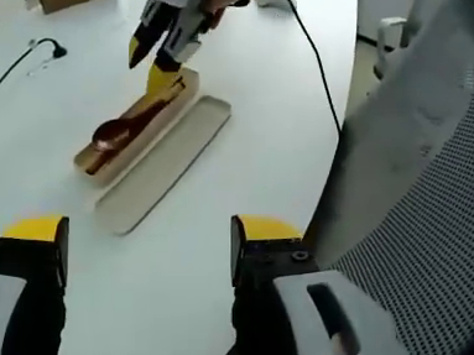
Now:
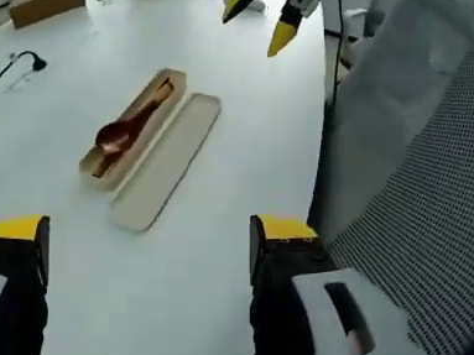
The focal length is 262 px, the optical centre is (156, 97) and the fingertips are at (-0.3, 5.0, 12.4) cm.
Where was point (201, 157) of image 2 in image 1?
[203, 159]
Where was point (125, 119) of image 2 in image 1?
[128, 116]
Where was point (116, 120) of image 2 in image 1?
[119, 117]
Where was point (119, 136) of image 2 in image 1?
[117, 134]
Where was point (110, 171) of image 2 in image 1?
[104, 168]
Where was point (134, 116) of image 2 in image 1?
[138, 114]
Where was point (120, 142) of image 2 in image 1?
[118, 140]
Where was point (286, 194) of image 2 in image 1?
[290, 199]
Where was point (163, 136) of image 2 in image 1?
[167, 136]
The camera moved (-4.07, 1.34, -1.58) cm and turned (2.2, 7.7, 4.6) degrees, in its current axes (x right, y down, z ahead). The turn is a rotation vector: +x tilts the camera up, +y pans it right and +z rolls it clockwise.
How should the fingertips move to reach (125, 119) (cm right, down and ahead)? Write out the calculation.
Match in image 1: (128, 116)
Lens distortion: small
Corrected for the turn = (128, 116) rotated by (-2.2, -7.7, -4.6) degrees = (94, 130)
Disparity in x = 94 - 125 = -31 px
Pixels from centre = 94 - 156 = -62 px
Depth = (focal length · move right - pixels from centre · move ahead) / disparity = (262 · (-4.07) - (-62) · (-1.58)) / (-31) = (-1066.34 - 97.96) / (-31) = -1164.3 / (-31) = 37.6 cm
Right of the camera = (x - centre x) · depth / focal length = (125 - 156) · 37.6 / 262 = -4.4 cm
Down from the camera = (y - centre y) · depth / focal length = (119 - 97) · 37.6 / 262 = 3.2 cm
From the fingertips = (right, down, depth) - fingertips = (-4.4, 3.2, 37.6) - (-0.3, 5.0, 12.4) = (-4.1, -1.8, 25.2) cm
Is that point where the fingertips would close? no
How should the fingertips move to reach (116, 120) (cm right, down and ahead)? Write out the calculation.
Match in image 1: (119, 117)
Lens distortion: small
Corrected for the turn = (119, 117) rotated by (-2.2, -7.7, -4.6) degrees = (84, 132)
Disparity in x = 84 - 116 = -32 px
Pixels from centre = 84 - 156 = -72 px
Depth = (focal length · move right - pixels from centre · move ahead) / disparity = (262 · (-4.07) - (-72) · (-1.58)) / (-32) = (-1066.34 - 113.76) / (-32) = -1180.1 / (-32) = 36.9 cm
Right of the camera = (x - centre x) · depth / focal length = (116 - 156) · 36.9 / 262 = -5.6 cm
Down from the camera = (y - centre y) · depth / focal length = (120 - 97) · 36.9 / 262 = 3.2 cm
From the fingertips = (right, down, depth) - fingertips = (-5.6, 3.2, 36.9) - (-0.3, 5.0, 12.4) = (-5.3, -1.8, 24.5) cm
Is that point where the fingertips would close? no
